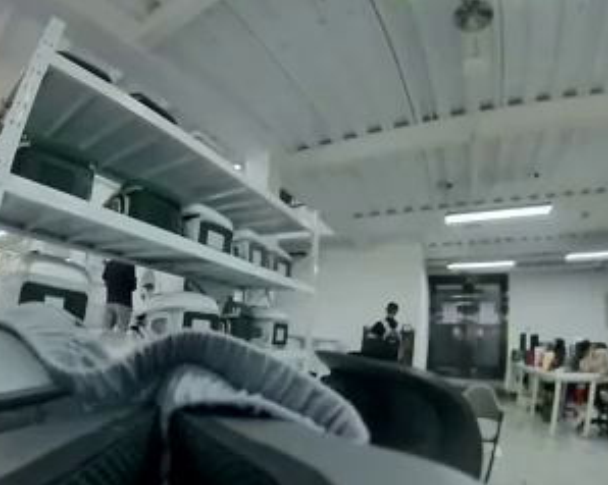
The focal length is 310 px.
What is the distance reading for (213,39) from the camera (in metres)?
1.738

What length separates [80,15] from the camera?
112.1cm

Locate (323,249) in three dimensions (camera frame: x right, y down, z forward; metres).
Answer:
(0.354, 0.129, 5.864)

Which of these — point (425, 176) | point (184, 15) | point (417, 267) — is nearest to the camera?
point (184, 15)

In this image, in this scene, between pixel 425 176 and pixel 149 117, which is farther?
pixel 425 176

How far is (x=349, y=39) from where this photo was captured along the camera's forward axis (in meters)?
1.856

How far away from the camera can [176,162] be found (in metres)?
1.265

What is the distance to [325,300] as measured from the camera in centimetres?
569.1

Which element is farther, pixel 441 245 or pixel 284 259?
pixel 441 245

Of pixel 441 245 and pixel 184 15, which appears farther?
pixel 441 245

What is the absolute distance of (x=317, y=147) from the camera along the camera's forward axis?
3063 mm

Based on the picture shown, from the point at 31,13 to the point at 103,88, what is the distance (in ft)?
3.663

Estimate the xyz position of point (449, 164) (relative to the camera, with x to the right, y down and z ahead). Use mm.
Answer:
(1516, -771, 3271)

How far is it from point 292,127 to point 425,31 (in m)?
1.361

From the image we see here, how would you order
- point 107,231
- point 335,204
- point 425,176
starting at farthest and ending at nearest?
point 335,204
point 425,176
point 107,231

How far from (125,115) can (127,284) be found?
3.038 meters

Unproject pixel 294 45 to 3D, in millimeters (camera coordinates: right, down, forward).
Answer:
(23, -1268, 1881)

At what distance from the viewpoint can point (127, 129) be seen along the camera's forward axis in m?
0.988

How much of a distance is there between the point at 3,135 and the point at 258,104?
2192mm

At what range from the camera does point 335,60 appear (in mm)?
2029

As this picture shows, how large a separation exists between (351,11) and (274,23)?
0.458 m

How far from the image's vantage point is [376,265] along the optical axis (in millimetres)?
5514

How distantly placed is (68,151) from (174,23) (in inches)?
43.94
